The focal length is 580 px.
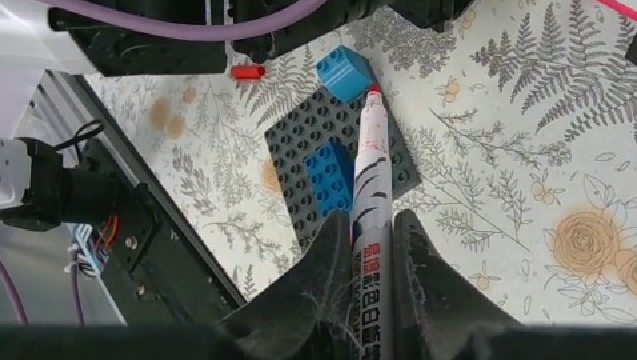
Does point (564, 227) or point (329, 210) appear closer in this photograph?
point (564, 227)

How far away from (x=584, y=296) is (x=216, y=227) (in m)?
0.37

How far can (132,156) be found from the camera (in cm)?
72.9

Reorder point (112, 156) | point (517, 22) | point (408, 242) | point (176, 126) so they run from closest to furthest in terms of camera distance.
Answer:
point (408, 242) < point (517, 22) < point (176, 126) < point (112, 156)

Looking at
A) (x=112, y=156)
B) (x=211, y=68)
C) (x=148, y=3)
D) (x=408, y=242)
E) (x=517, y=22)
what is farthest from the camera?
(x=112, y=156)

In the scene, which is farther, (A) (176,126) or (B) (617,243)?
(A) (176,126)

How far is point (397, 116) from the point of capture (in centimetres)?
47.4

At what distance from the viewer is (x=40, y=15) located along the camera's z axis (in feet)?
0.98

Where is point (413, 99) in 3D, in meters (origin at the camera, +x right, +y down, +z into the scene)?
(0.079, -0.066, 0.465)

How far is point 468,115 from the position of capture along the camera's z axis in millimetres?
430

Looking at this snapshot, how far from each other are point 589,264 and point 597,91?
0.379 ft

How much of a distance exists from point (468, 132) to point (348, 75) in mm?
111

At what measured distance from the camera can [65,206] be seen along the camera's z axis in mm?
671

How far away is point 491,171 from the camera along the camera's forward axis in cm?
41.2

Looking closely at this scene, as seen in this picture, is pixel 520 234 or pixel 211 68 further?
pixel 520 234

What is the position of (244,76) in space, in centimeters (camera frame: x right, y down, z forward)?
(-7.5, -10.7, 59.9)

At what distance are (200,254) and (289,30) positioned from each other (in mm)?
349

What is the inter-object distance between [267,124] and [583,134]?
306 millimetres

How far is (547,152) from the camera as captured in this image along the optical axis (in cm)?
38.7

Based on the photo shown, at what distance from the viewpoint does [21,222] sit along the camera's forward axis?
64.3 cm

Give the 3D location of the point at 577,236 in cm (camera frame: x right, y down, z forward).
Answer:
(17.1, 3.7, 36.6)

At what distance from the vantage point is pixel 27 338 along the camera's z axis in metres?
0.04

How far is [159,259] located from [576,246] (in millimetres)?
446
